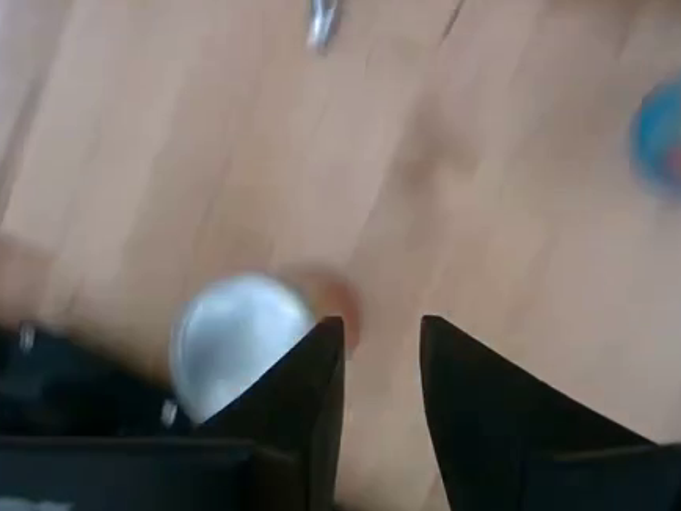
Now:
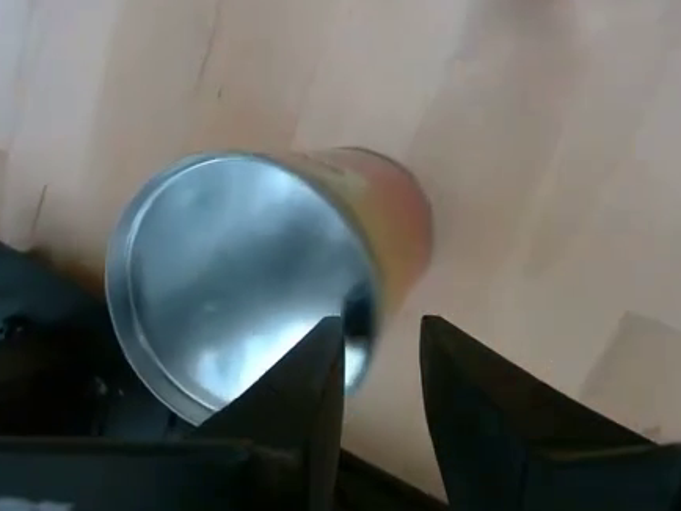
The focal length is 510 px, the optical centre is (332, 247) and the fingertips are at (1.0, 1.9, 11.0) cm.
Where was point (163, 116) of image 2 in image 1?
[179, 241]
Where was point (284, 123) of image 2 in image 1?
[264, 249]
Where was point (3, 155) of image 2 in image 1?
[50, 264]
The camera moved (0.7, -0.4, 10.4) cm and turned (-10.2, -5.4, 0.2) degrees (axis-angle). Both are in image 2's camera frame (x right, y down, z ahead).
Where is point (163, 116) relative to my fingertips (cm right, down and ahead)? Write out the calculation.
Match in image 1: (179, 241)
Lens distortion: small
Without the rotation = (179, 241) rotated by (10.2, 5.4, -0.2) degrees = (228, 151)
Disparity in x = 228 - 163 = 65 px
Pixels from centre = 228 - 332 = -104 px
Depth = (focal length * move right - pixels from centre * move ahead) / disparity = (510 * 0.7 - (-104) * 10.4) / 65 = (357 - (-1081.6)) / 65 = 1438.6 / 65 = 22.1 cm
Right of the camera = (x - centre x) * depth / focal length = (163 - 332) * 22.1 / 510 = -7.3 cm
Down from the camera = (y - centre y) * depth / focal length = (116 - 247) * 22.1 / 510 = -5.7 cm
Offset = (right, down, depth) - fingertips = (-7.3, -5.7, 22.1) - (1.0, 1.9, 11.0) = (-8.3, -7.6, 11.1) cm
Between the fingers? no
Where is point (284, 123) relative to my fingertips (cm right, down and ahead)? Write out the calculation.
Match in image 1: (264, 249)
Lens distortion: small
Without the rotation = (264, 249) rotated by (10.2, 5.4, -0.2) degrees = (312, 158)
Disparity in y = 158 - 123 = 35 px
Pixels from centre = 158 - 247 = -89 px
Depth = (focal length * move down - pixels from centre * move ahead) / disparity = (510 * (-0.4) - (-89) * 10.4) / 35 = (-204 - (-925.6)) / 35 = 721.6 / 35 = 20.6 cm
Right of the camera = (x - centre x) * depth / focal length = (284 - 332) * 20.6 / 510 = -1.9 cm
Down from the camera = (y - centre y) * depth / focal length = (123 - 247) * 20.6 / 510 = -5.0 cm
Offset = (right, down, depth) - fingertips = (-1.9, -5.0, 20.6) - (1.0, 1.9, 11.0) = (-2.9, -6.9, 9.6) cm
Between the fingers? no
